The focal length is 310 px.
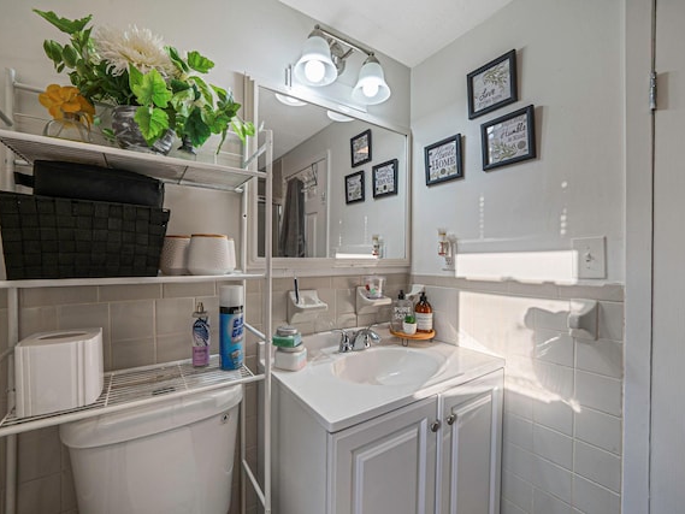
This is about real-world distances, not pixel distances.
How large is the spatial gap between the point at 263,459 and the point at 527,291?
1.12 meters

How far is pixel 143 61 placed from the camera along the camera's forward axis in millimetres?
648

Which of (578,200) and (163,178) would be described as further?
(578,200)

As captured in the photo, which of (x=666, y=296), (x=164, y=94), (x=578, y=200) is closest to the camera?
(x=164, y=94)

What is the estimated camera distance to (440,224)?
1.45m

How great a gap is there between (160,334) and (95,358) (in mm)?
274

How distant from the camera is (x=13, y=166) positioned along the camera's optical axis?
76 cm

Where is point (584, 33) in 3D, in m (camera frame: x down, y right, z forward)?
(-0.72, 0.78, 1.02)

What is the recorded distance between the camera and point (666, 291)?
2.85 ft

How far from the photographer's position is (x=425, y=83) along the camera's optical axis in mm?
1520

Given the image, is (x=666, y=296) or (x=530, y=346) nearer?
(x=666, y=296)

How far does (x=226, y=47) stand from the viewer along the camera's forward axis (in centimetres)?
106

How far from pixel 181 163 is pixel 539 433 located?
1409 millimetres

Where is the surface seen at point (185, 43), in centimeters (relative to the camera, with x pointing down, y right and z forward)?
(-70, -51, 99)

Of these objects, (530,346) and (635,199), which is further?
(530,346)

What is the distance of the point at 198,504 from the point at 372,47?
1820 millimetres

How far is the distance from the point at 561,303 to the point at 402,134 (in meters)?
1.02

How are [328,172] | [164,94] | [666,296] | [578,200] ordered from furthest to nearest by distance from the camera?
1. [328,172]
2. [578,200]
3. [666,296]
4. [164,94]

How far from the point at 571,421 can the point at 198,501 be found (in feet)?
3.79

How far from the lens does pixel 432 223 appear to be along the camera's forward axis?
1479 millimetres

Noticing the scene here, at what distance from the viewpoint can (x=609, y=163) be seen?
972 mm

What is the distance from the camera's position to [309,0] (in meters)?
1.18

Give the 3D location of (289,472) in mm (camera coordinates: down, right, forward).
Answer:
(630, -156, 895)
